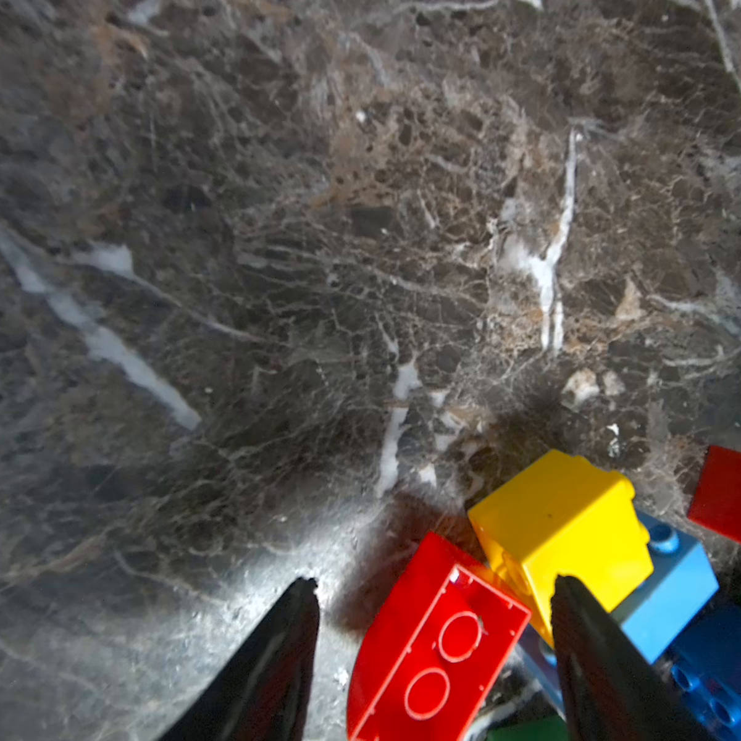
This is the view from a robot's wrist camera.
<question>To aim at the red brick @ column 436, row 641, where should the TCP go, across and up or down? Report lengths in millimeters. Digits only. Positive means right and up.</question>
<answer>[2, -27]</answer>
<question>How far does the arm still need to advance before the fingertips are even with the red brick @ column 436, row 641? Report lengths in millimeters. Digits only.</question>
<answer>6</answer>
